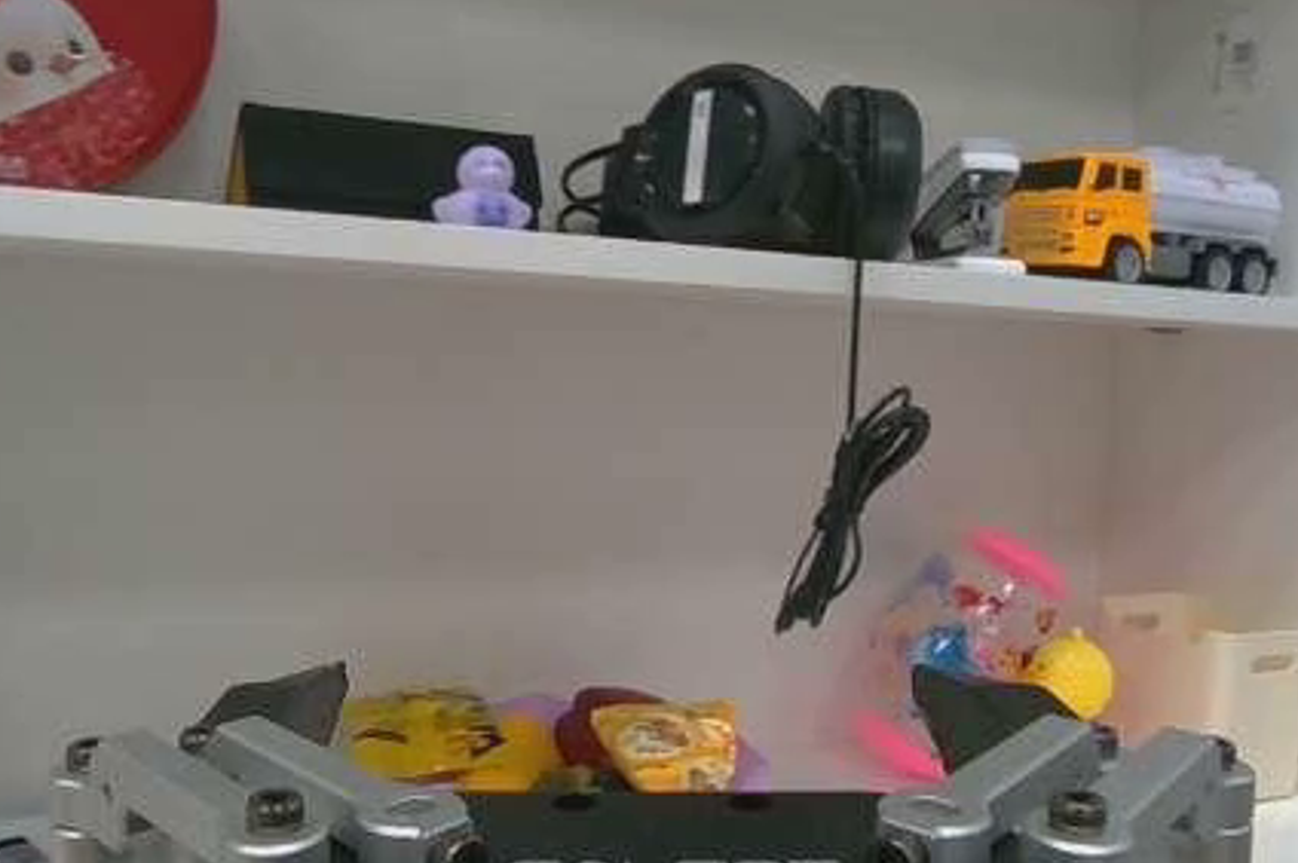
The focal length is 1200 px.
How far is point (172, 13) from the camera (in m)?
0.60
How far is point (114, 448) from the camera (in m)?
0.68
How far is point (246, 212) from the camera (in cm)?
46.7
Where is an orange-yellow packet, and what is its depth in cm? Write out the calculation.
Position in the image: (671, 748)
Edge pixels: (607, 746), (736, 746)
Size in pixels = 736 - 607 = 129 px
Actual size ≈ 7.0 cm
Depth = focal length * actual size / size in pixels = 1200 * 7.0 / 129 = 65.1 cm
